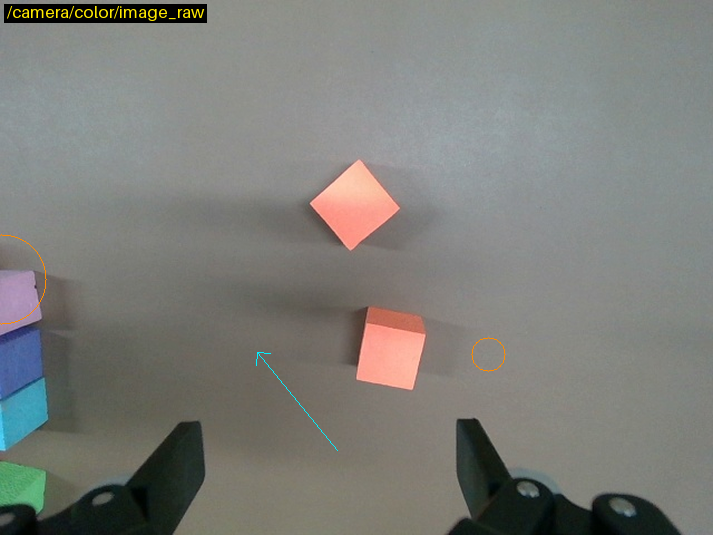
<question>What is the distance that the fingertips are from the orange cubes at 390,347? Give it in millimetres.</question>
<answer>Something like 267 mm.</answer>
